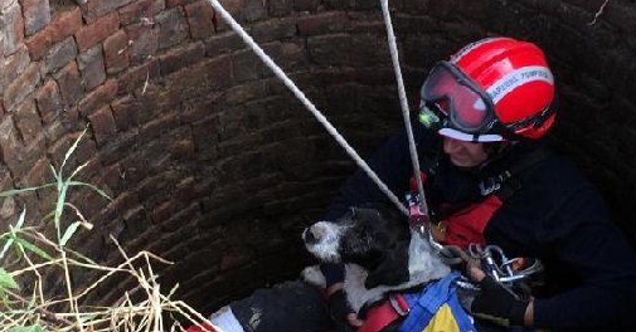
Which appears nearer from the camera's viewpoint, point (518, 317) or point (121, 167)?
point (518, 317)

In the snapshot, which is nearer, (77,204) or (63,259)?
(63,259)

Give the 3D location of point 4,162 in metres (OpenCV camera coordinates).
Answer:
(-1.01, -0.01, 3.29)

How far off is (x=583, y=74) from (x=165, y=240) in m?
1.84

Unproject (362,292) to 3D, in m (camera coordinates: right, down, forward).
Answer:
(0.15, 0.43, 3.42)

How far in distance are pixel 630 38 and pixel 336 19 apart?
119 cm

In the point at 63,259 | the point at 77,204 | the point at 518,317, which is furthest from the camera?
the point at 77,204

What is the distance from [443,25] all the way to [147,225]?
1.45 meters

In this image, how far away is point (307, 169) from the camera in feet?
14.6

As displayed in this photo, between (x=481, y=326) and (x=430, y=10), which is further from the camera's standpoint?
(x=430, y=10)

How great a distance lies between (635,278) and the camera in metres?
3.24

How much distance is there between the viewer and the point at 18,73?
327cm

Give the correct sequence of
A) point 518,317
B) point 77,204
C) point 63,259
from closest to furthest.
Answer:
point 63,259
point 518,317
point 77,204

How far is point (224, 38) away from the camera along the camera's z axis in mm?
3886

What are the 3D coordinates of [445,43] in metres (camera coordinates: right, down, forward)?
(0.52, -0.50, 4.06)

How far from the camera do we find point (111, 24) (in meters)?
3.54

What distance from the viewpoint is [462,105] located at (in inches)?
129

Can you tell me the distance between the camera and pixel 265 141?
4.29 m

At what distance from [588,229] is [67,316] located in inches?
80.8

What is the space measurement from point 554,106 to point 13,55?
6.26 ft

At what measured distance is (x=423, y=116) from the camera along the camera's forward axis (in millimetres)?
3359

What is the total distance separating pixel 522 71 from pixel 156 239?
1.73 m

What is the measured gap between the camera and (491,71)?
10.7ft
